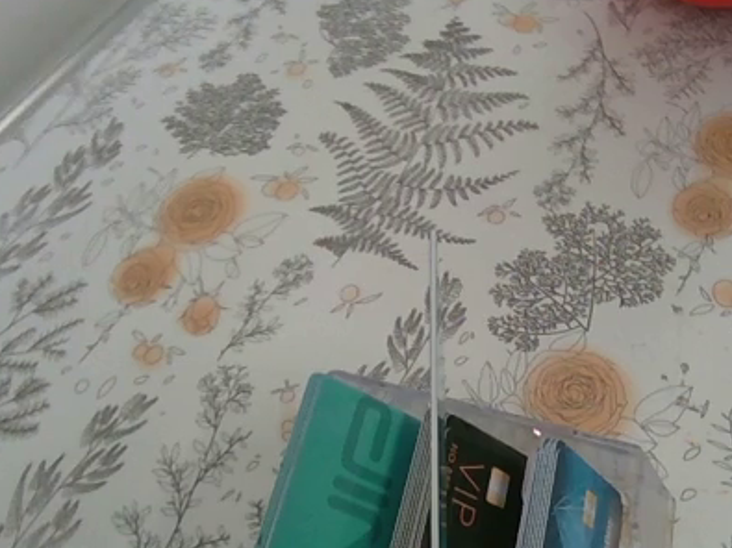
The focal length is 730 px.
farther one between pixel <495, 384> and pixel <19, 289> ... Pixel <19, 289>
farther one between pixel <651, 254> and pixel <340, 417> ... Pixel <651, 254>
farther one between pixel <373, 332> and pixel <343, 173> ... Pixel <343, 173>
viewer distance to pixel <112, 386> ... 31.3 centimeters
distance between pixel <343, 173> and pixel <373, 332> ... 8.8 centimeters
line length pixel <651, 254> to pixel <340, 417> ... 16.3 centimeters
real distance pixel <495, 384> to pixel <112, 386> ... 16.1 centimeters
